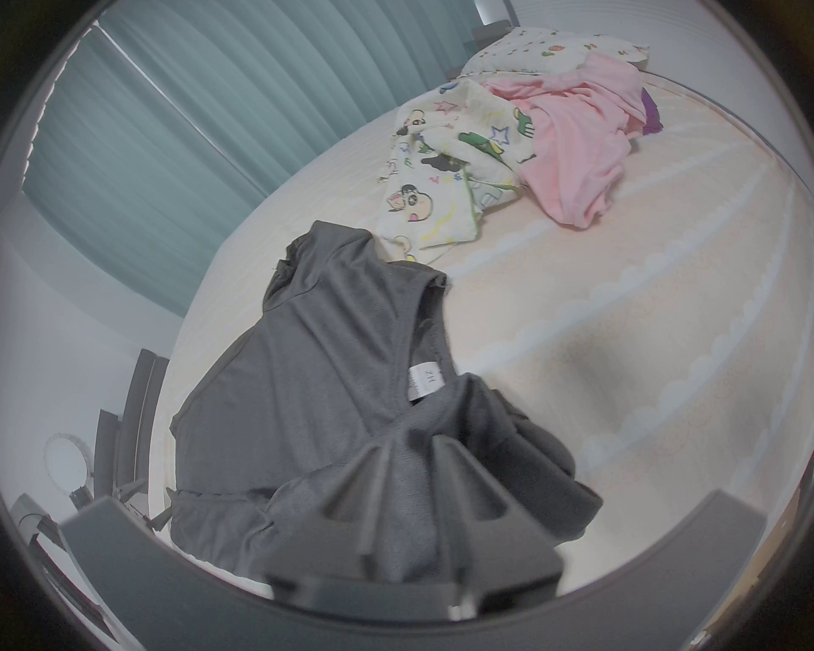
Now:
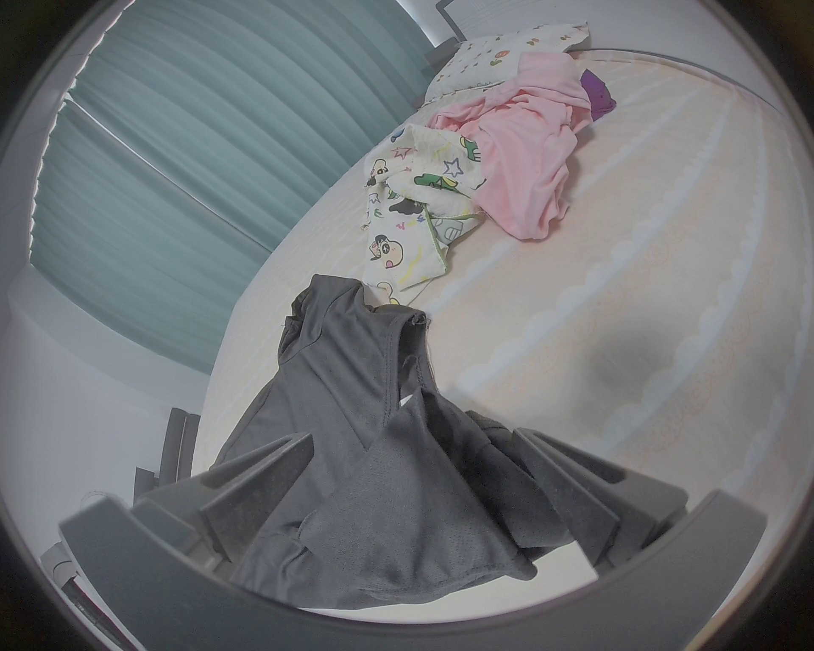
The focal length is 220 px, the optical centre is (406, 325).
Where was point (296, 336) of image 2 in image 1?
[287, 283]
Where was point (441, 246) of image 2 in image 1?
[476, 210]
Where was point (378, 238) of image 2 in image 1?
[405, 188]
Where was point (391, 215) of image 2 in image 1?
[423, 167]
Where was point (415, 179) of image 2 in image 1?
[459, 136]
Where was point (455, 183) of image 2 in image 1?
[501, 151]
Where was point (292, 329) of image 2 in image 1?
[283, 274]
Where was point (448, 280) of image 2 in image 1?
[475, 247]
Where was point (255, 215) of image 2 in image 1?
[258, 156]
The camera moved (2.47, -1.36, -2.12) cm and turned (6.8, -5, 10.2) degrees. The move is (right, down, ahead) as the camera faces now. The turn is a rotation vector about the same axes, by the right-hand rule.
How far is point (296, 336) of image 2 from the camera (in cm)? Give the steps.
Match in image 1: (287, 283)
Lens distortion: too large to triangulate
Depth ~ 31.9 cm
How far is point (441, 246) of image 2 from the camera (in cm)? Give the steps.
Match in image 1: (476, 210)
Lens distortion: too large to triangulate
Depth ~ 19.3 cm
